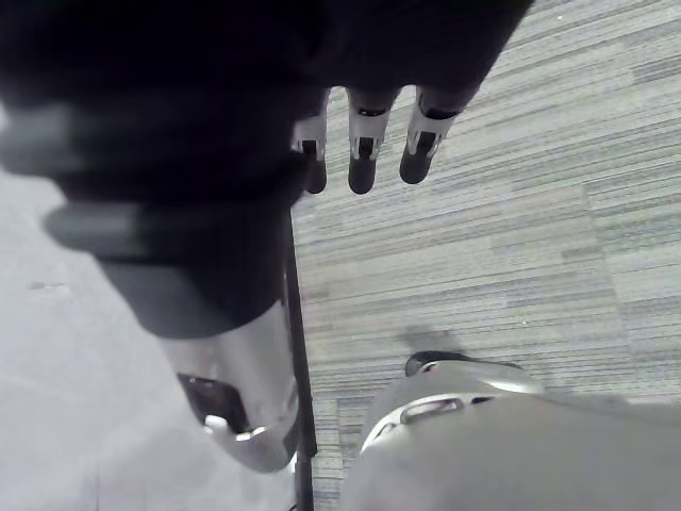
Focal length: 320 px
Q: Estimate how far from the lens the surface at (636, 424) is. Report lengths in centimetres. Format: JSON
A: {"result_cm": 11.1}
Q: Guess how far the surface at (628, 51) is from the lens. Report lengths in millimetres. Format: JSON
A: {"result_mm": 527}
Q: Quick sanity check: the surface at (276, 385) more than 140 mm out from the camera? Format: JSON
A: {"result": false}
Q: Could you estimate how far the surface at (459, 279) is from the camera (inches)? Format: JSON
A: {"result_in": 22.1}
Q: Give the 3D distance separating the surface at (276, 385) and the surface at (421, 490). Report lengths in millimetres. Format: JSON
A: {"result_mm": 69}
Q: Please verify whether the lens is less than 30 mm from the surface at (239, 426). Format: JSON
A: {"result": false}
